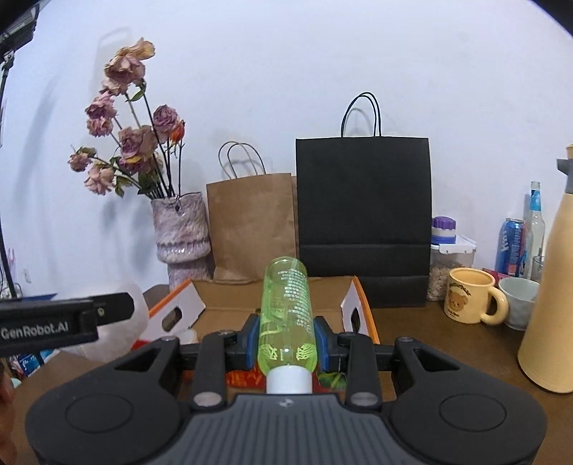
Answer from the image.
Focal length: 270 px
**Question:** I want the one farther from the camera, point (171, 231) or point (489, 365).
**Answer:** point (171, 231)

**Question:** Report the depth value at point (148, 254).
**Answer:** about 28.5 inches

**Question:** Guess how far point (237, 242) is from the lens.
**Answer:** about 22.9 inches

